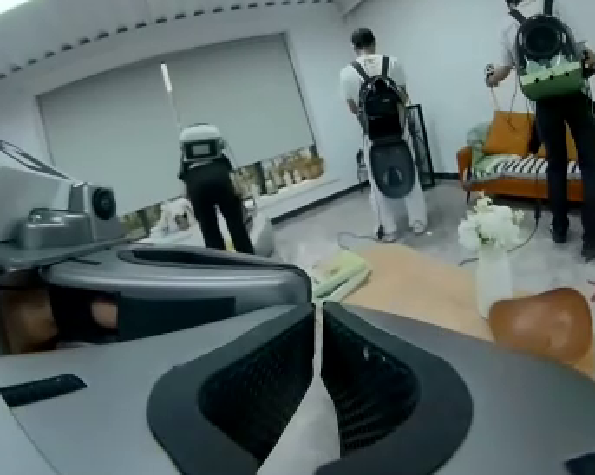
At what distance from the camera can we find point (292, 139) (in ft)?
11.445

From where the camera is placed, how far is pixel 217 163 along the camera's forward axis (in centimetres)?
186.7

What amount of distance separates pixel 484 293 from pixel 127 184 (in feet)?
11.972

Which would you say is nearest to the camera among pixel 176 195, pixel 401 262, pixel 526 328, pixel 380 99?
pixel 526 328

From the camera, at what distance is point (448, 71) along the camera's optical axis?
7.173 ft

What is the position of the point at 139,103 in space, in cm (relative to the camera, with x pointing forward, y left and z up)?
(273.1, 201.3, 157.2)

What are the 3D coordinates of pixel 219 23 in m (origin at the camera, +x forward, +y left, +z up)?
(2.551, 1.054, 2.627)

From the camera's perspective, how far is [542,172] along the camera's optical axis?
1377 millimetres

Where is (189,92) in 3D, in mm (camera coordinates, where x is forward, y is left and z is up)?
(2883, 1411, 1776)

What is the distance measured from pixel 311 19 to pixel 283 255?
3.216 m

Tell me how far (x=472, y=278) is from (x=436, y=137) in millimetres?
2706

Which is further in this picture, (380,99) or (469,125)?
(469,125)

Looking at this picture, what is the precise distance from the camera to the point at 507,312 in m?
0.506

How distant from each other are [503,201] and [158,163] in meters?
3.820

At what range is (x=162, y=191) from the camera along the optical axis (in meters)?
3.184

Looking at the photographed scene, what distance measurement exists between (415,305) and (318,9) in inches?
157.13

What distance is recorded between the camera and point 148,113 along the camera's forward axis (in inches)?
110.61

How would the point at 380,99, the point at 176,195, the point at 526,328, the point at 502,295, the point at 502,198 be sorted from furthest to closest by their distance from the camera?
1. the point at 176,195
2. the point at 502,198
3. the point at 380,99
4. the point at 502,295
5. the point at 526,328

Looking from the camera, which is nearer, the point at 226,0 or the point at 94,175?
the point at 226,0

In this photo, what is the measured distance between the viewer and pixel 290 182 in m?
3.653

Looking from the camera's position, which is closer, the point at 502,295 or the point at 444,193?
the point at 502,295

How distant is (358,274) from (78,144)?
3584 millimetres

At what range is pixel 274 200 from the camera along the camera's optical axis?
11.420 feet
